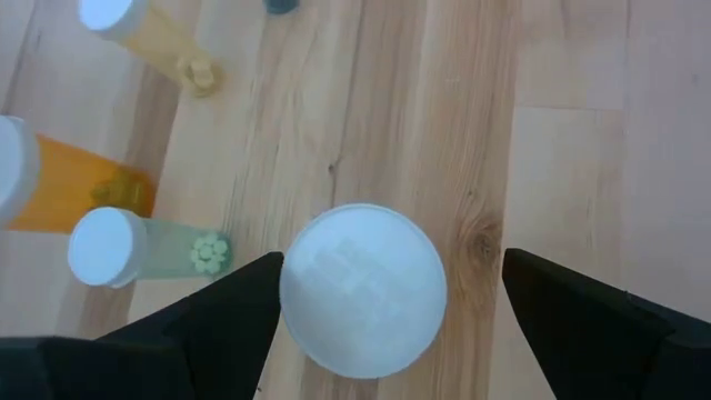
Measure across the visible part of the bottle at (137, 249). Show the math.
True size ~ 6.4 cm
Edges: (69, 243), (230, 258)
Size in the image = sqrt((230 - 69)**2 + (258 - 243)**2) = 162 px
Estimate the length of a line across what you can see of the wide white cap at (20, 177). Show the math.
True size ~ 3.4 cm
Edges: (20, 119), (20, 211)
Size in the image = 211 - 119 = 92 px
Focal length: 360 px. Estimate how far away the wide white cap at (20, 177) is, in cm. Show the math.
Distance from the camera = focal length * true size / size in the image = 360 * 3.4 / 92 = 13.3 cm
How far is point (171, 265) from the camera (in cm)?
14.7
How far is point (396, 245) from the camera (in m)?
0.092
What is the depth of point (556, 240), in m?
0.145
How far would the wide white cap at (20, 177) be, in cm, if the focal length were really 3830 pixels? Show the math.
Distance from the camera = focal length * true size / size in the image = 3830 * 3.4 / 92 = 141.5 cm
